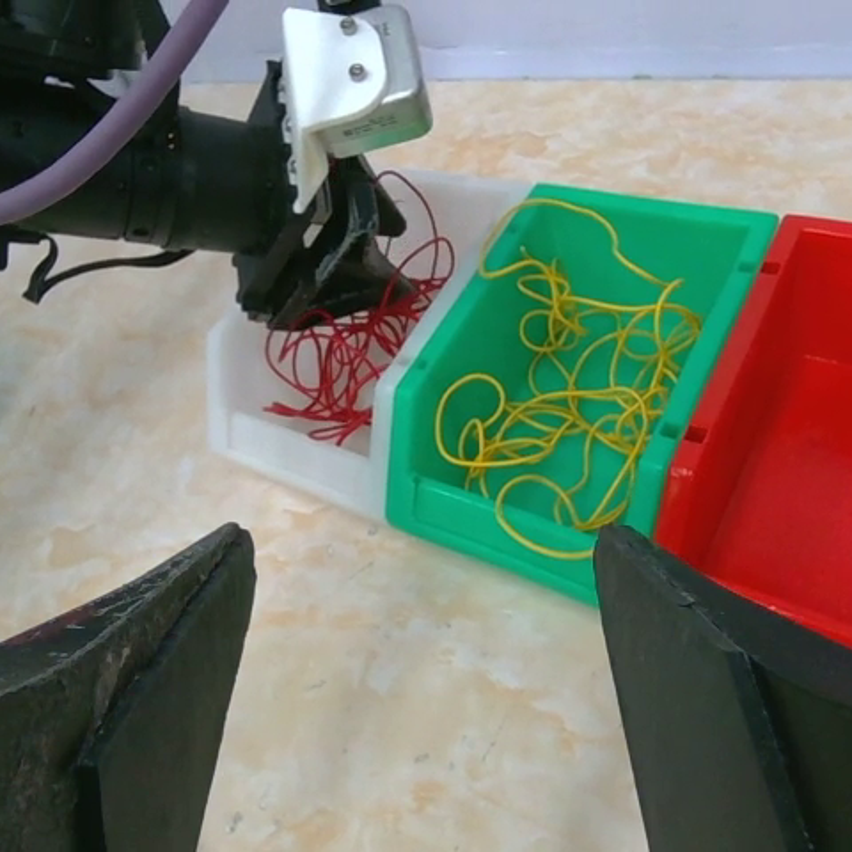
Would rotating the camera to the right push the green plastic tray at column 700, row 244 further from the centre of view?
no

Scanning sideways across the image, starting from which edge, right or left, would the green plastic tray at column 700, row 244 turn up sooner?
right

